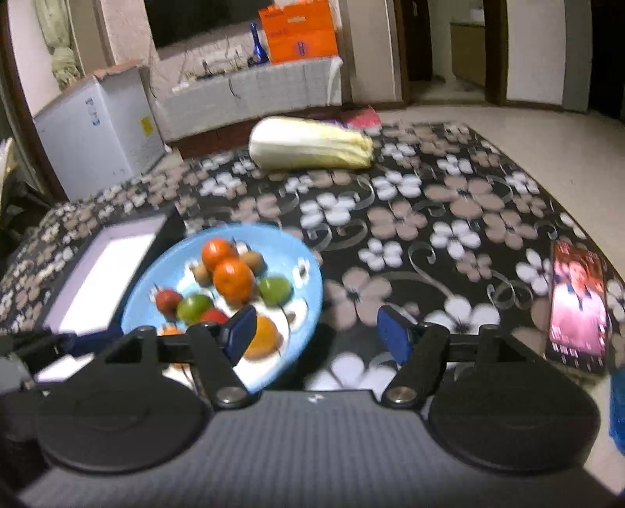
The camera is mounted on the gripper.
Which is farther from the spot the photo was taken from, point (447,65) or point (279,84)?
point (447,65)
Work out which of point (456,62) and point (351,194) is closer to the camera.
point (351,194)
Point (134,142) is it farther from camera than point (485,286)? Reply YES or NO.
YES
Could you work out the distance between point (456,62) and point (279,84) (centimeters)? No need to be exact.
235
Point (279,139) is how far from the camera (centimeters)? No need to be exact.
44
